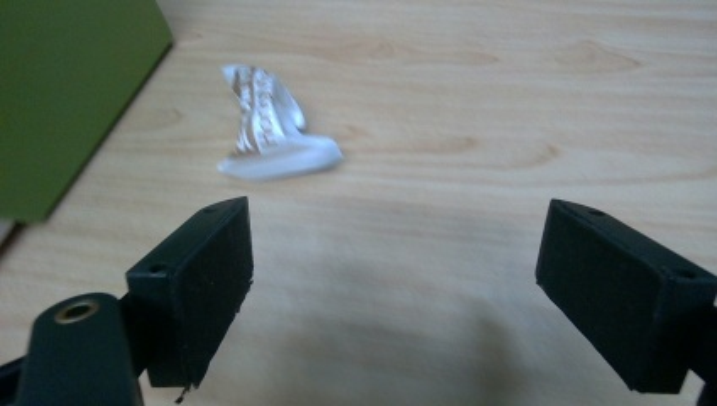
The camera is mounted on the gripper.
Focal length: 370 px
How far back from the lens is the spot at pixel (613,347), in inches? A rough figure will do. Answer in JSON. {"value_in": 3}
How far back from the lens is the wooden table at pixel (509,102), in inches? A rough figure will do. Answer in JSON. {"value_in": 7}
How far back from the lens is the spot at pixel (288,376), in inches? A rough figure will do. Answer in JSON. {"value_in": 4}
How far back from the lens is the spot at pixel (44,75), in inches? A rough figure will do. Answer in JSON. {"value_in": 5}
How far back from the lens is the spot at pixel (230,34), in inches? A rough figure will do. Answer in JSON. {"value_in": 8}
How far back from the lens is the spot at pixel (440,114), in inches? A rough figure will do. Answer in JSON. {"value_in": 7}
